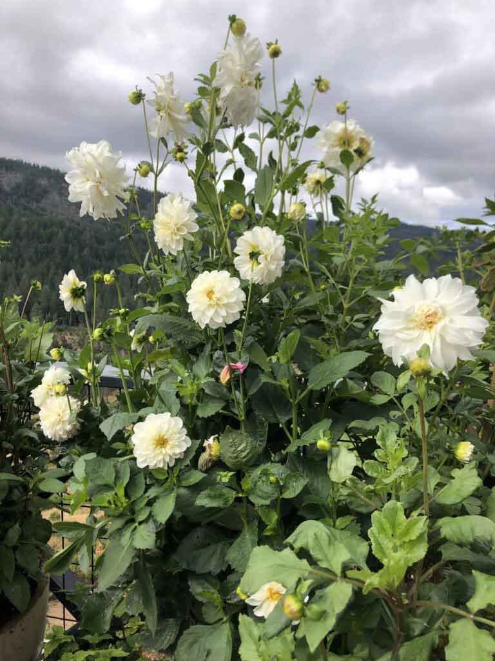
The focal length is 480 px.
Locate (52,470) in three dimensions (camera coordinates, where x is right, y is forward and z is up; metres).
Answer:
(-0.48, 1.18, -0.34)

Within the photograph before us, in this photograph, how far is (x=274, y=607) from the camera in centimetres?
56

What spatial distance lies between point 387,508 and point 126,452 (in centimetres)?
63

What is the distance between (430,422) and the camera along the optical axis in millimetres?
811

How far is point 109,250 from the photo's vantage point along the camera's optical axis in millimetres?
2799

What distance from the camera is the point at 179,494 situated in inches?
32.8

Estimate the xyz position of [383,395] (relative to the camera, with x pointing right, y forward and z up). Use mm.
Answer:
(237, 835, -112)

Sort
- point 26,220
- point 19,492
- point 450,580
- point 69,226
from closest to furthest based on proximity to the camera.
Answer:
point 450,580, point 19,492, point 69,226, point 26,220

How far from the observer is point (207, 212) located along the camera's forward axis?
3.33 feet

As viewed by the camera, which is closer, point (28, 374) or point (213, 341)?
point (213, 341)

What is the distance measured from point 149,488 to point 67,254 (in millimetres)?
10177

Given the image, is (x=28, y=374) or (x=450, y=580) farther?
(x=28, y=374)

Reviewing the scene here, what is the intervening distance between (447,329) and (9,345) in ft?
3.80

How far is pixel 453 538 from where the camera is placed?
54 cm

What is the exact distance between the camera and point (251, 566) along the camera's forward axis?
0.55 meters

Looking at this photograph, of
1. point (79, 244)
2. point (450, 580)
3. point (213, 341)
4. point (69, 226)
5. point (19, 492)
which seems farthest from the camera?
point (69, 226)

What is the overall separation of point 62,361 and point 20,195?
26.0 metres

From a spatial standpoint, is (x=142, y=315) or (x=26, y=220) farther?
(x=26, y=220)

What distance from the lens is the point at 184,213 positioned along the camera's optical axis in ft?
2.98

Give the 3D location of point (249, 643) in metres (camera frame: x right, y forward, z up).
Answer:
(0.00, 0.63, -0.41)

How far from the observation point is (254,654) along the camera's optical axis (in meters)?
0.61

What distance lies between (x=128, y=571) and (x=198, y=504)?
22 centimetres

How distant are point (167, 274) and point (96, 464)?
41 cm
